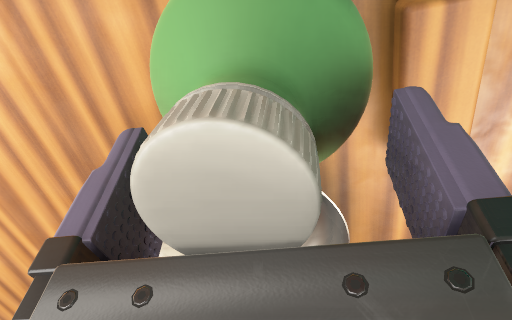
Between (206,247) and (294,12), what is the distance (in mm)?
69

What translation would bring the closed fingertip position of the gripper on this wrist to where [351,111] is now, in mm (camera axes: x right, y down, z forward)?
(28, -11, -22)

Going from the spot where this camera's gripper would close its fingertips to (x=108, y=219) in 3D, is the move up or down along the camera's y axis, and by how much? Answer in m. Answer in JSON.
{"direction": "down", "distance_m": 0.025}

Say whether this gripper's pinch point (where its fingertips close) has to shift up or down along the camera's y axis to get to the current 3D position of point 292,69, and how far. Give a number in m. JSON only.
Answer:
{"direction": "up", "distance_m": 0.019}

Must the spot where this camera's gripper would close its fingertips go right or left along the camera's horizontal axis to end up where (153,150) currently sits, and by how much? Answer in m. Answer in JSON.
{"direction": "left", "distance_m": 0.024}

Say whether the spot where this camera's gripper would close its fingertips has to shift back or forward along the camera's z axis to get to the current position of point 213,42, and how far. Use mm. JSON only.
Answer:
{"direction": "back", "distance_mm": 41}

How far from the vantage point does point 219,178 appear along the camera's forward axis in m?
0.061

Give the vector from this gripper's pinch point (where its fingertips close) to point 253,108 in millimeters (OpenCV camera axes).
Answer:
(-6, -4, -71)

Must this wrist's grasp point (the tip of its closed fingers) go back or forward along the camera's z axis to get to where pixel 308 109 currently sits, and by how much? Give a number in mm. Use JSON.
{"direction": "back", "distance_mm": 40}

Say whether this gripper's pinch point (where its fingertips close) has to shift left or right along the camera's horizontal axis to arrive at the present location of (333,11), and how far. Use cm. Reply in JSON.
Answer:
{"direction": "right", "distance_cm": 1.8}

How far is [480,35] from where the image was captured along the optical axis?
0.719 ft

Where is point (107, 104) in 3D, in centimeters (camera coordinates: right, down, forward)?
(-14.4, -5.4, 30.6)

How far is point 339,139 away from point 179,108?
0.070 meters

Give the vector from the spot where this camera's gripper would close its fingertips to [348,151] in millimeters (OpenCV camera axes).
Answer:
(87, -2, 185)

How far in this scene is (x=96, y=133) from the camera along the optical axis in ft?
1.073

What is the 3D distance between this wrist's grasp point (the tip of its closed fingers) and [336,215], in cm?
20.0

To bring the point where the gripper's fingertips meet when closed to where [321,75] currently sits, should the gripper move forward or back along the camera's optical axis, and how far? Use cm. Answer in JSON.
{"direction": "back", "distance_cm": 3.8}

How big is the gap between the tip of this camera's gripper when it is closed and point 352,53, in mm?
49

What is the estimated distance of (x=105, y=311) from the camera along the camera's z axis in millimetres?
65

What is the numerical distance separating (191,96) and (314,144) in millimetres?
29
